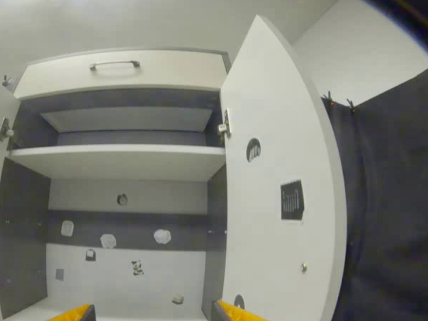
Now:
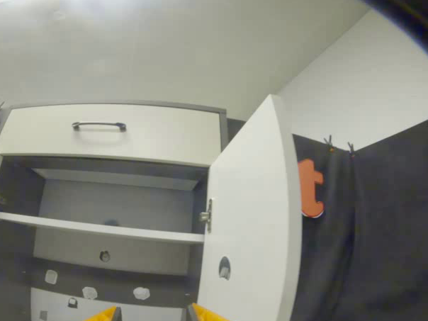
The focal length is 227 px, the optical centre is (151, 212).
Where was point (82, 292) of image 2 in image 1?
[100, 241]
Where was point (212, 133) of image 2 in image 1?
[218, 67]
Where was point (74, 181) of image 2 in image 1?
[87, 132]
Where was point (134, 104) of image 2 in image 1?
[143, 49]
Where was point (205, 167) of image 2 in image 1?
[216, 91]
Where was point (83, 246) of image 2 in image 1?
[100, 193]
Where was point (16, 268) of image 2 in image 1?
[31, 221]
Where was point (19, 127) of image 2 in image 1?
[36, 76]
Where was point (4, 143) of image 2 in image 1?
[22, 89]
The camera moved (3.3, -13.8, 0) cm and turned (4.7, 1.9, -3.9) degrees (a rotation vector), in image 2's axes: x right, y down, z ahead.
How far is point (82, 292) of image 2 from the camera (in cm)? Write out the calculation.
Same point in image 1: (100, 241)
Lens distortion: too large to triangulate
Estimated depth ≈ 63.4 cm
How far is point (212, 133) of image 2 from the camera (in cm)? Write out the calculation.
Same point in image 1: (218, 67)
Lens distortion: too large to triangulate
Estimated depth ≈ 42.4 cm
